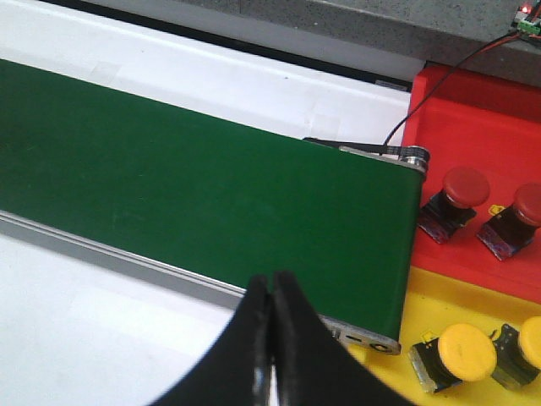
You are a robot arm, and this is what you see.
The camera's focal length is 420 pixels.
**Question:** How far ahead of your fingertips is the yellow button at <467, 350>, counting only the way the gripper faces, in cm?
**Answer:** 13.0 cm

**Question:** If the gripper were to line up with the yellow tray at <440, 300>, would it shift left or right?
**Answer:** right

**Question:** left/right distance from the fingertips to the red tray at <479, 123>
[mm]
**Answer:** right 236 mm

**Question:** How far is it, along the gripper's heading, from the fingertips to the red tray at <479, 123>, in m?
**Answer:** 0.380 m

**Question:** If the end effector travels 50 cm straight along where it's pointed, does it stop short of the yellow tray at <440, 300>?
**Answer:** no

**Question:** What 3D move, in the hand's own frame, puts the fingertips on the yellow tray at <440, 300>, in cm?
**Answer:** right 14.9 cm, then down 14.9 cm, then forward 21.8 cm

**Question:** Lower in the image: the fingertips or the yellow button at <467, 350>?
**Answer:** the yellow button at <467, 350>

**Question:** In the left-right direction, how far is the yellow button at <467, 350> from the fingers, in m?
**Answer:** right 0.129 m

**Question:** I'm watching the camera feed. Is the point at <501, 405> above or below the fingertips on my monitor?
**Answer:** below

